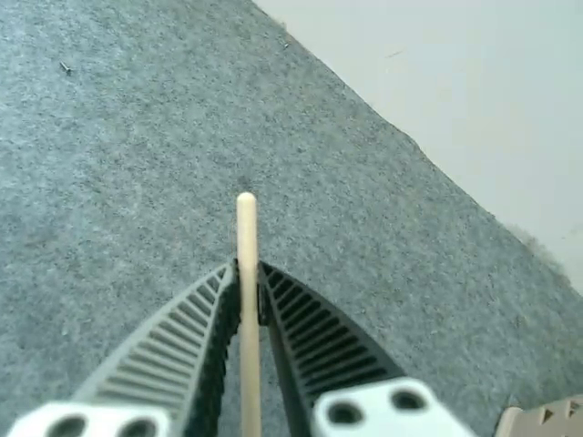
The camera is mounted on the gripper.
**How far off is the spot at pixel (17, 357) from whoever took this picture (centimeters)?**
16.3 centimeters.

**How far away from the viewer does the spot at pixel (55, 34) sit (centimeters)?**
26.4 centimeters.

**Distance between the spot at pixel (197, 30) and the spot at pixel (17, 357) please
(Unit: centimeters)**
27.0 centimeters.

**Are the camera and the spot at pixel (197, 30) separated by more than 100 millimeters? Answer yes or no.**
Yes.

